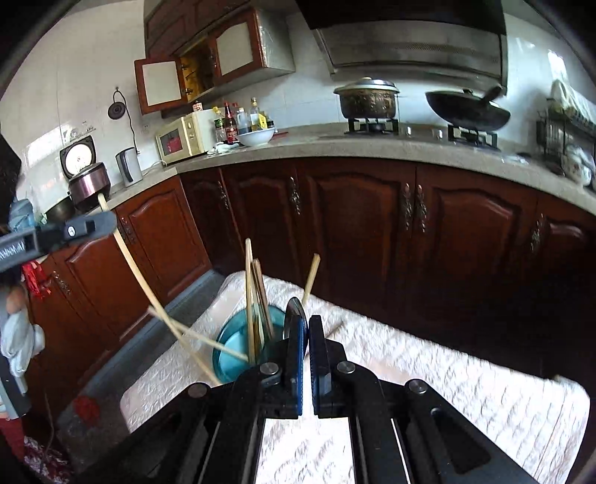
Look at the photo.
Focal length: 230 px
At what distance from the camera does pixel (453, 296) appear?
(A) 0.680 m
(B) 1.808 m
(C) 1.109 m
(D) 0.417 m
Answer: A
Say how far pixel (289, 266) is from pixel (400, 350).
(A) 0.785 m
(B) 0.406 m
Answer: A
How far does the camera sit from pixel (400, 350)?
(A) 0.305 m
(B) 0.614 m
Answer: A
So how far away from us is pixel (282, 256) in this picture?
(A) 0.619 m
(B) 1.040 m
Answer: B
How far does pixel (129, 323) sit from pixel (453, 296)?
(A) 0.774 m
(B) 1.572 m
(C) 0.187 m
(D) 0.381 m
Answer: B
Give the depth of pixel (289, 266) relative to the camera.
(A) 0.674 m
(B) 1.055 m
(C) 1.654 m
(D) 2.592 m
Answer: B
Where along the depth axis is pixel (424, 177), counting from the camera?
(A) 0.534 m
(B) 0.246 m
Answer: A
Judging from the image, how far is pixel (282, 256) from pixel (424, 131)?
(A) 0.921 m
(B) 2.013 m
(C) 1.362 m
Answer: A
